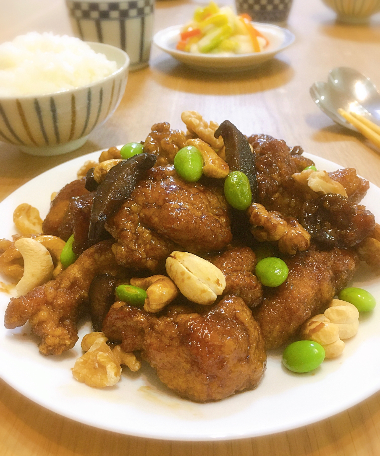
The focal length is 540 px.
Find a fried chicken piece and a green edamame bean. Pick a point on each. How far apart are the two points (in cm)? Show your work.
Fried chicken piece: at (196, 346), depth ~ 18.3 cm
Green edamame bean: at (303, 356), depth ~ 18.8 cm
Difference in the image plane ~ 3.8 cm
Depth difference = 18.8 - 18.3 = 0.5 cm
Total distance = sqrt(difference in the image plane**2 + depth difference**2) = sqrt(3.8**2 + 0.5**2) = 3.8 cm
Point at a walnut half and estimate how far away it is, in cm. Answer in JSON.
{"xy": [102, 362], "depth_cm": 18.8}
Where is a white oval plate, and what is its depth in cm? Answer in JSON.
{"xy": [221, 60], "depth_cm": 45.8}
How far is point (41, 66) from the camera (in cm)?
30.7
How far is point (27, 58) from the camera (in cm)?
31.8
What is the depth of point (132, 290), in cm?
20.2
